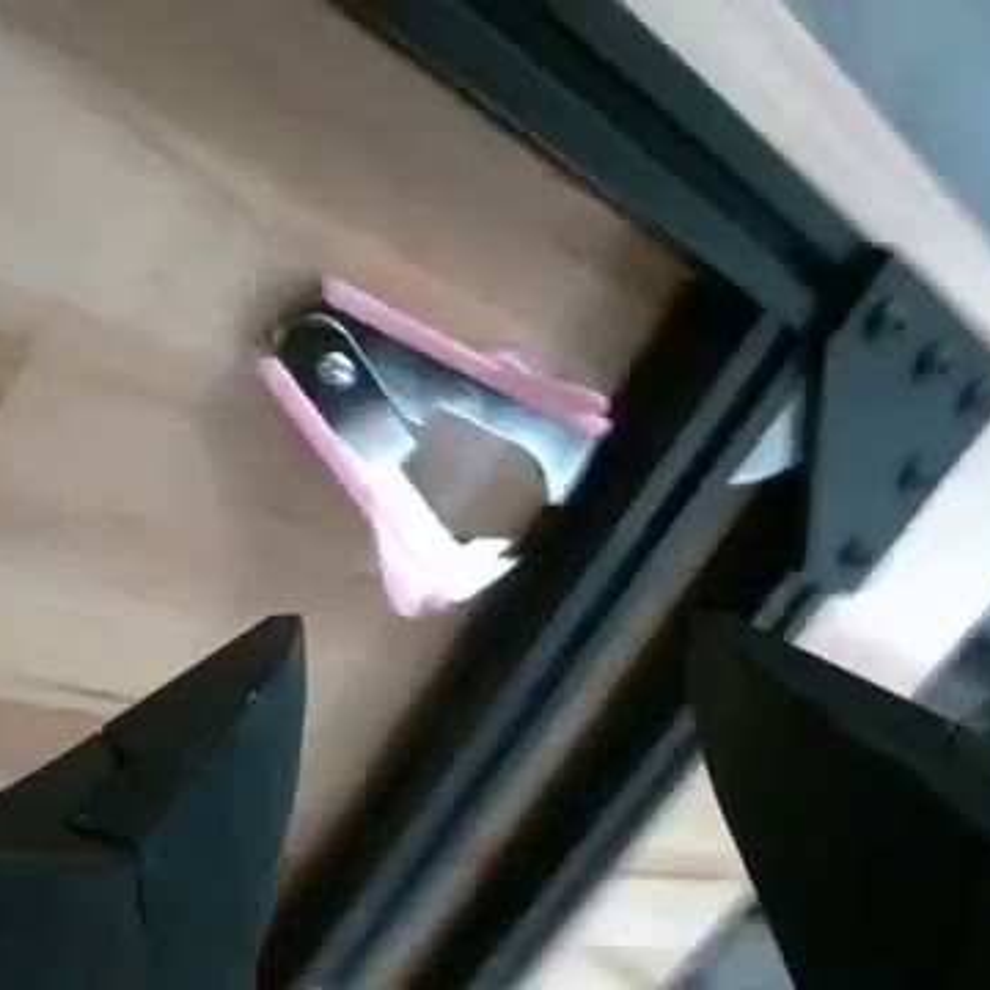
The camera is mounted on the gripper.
1. aim check on the pink staple remover at 391,367, tolerance 0.02 m
Return JSON.
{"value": false}
2. Range to the pink staple remover at 391,367 (m)? Return JSON.
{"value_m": 0.139}
